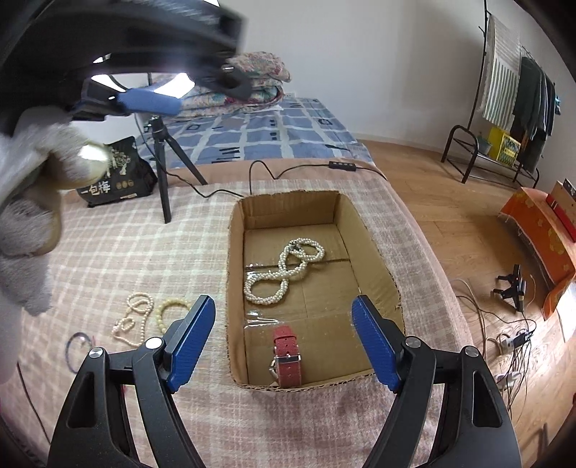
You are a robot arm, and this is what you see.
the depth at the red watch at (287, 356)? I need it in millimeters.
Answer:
168 millimeters.
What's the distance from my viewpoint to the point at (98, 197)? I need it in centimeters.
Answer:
40.7 centimeters.
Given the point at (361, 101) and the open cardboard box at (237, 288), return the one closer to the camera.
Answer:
The open cardboard box at (237, 288).
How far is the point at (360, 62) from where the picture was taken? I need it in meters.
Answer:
1.092 meters.
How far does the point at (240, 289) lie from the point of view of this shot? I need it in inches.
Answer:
10.4 inches.
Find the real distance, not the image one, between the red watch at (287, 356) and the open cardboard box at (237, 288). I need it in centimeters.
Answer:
10.9 centimeters.
